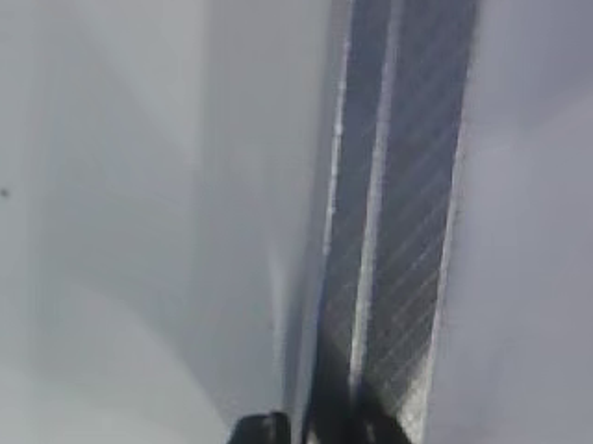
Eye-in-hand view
### In this image, is the point at (6, 237) over 300 millimetres away from the camera?
No

### Find out if the point at (89, 87) is farther than 300 millimetres from the camera
No

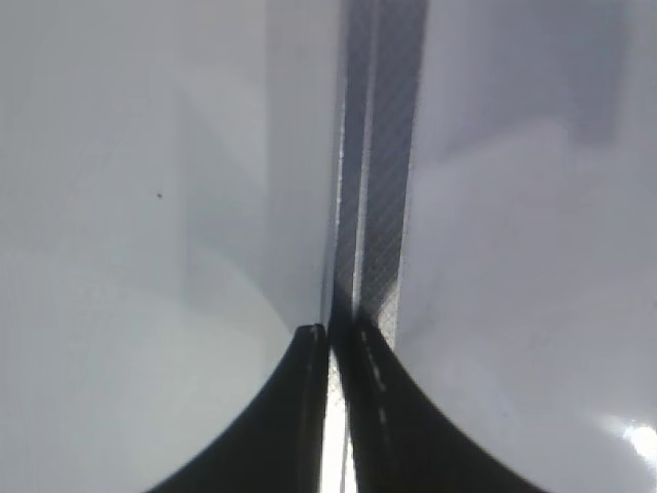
### In this image, is the point at (73, 112) over 60 millimetres away from the camera?
Yes

### Find out if the point at (343, 214) is farther than 52 millimetres from the camera
Yes

